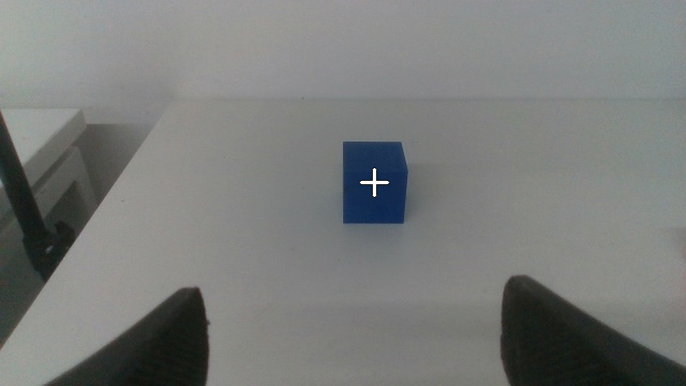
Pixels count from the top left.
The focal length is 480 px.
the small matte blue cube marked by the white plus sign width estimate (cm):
4.9
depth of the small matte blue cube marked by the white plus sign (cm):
37.1
